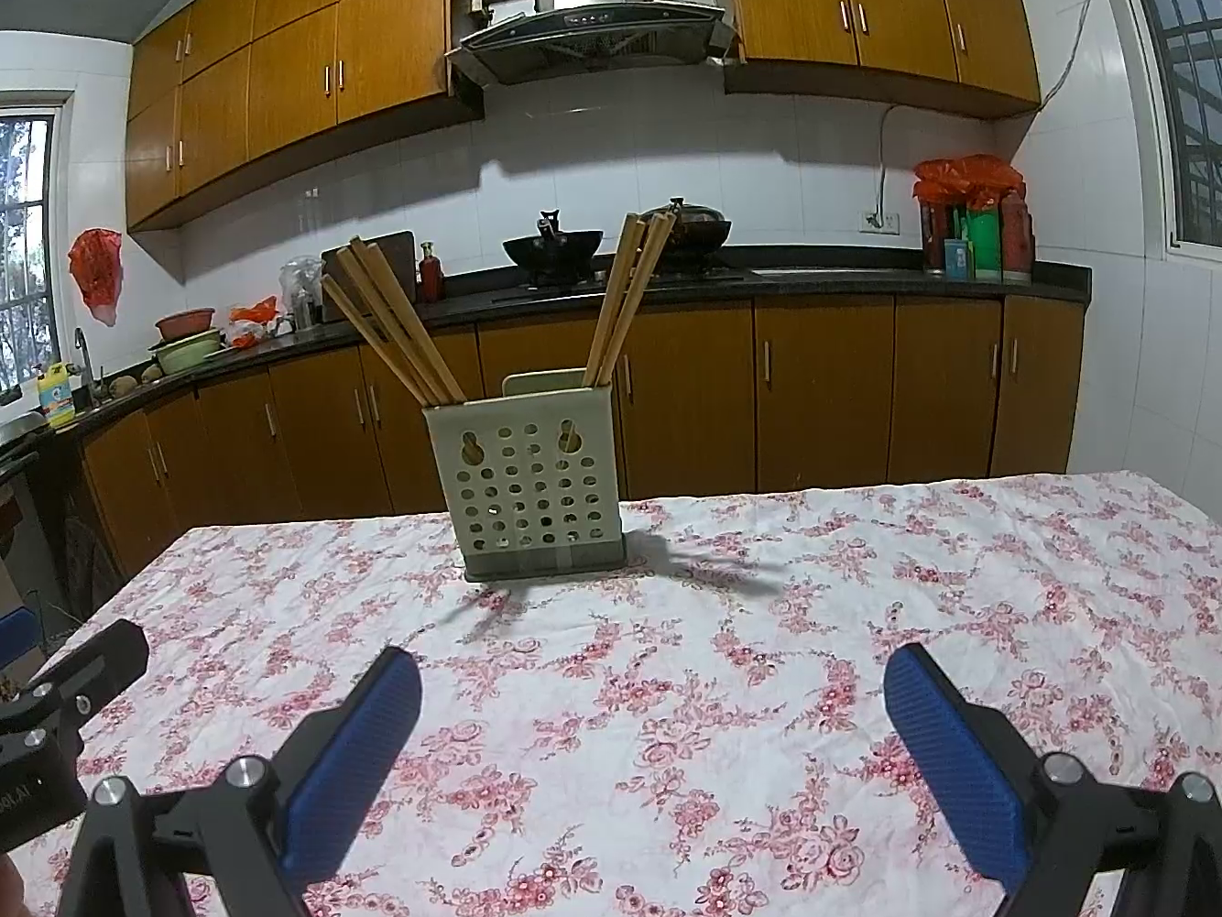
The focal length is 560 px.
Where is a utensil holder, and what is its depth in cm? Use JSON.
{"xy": [528, 463], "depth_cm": 39.4}
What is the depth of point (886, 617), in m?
0.354
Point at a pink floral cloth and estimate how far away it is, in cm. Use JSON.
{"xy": [655, 844], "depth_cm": 21.6}
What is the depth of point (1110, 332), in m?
1.302
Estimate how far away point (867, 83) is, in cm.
145.9
